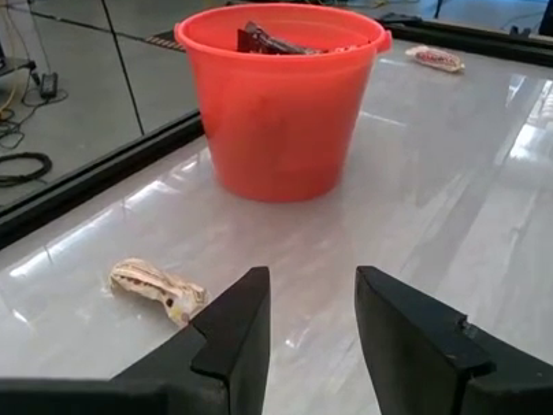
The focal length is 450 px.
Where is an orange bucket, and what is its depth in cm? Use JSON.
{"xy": [282, 95], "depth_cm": 29.6}
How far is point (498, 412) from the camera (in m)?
0.051
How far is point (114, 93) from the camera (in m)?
2.666
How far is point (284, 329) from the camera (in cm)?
26.7
